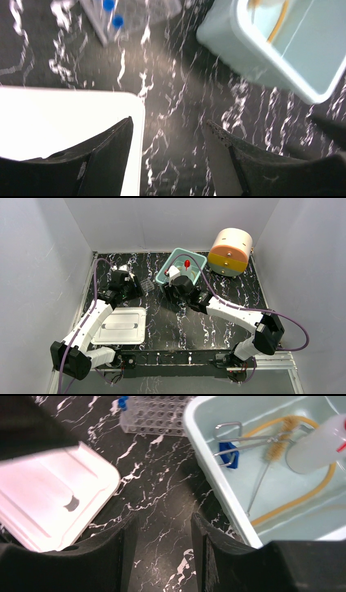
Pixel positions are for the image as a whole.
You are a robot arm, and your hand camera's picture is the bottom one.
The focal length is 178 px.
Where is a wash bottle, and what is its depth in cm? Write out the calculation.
Pixel: (318, 445)
Edge pixels: (313, 431), (327, 465)
Apparent size = √((327 - 313)² + (465 - 431)²) = 37 px
Physical size ≈ 5.9 cm
Distance from the camera = focal length × physical size / apparent size = 178 × 5.9 / 37 = 28.4 cm
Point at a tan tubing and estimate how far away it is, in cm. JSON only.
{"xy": [310, 494], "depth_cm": 32.1}
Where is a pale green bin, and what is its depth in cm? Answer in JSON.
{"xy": [212, 477], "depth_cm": 19.9}
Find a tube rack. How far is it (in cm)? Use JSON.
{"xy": [155, 414], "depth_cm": 34.1}
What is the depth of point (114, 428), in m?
0.38
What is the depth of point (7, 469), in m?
0.37
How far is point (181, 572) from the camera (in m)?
0.32
